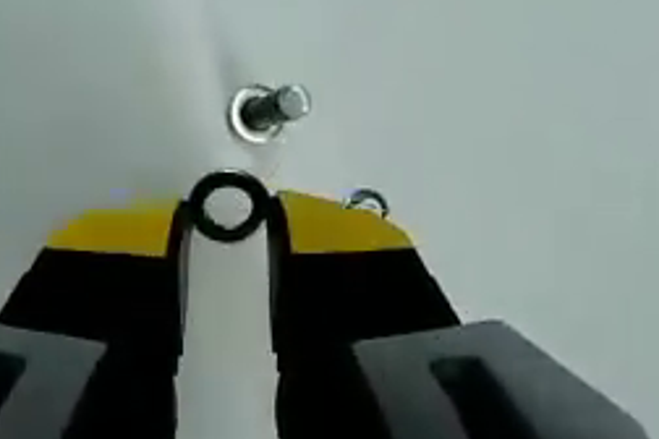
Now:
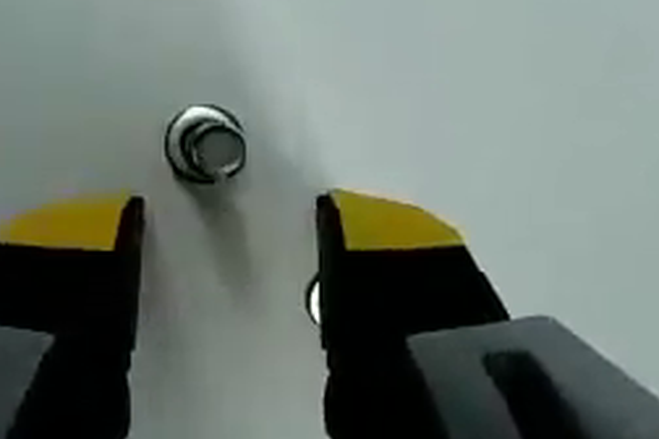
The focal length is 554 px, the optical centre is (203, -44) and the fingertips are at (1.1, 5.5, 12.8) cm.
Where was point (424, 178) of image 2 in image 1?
[406, 180]
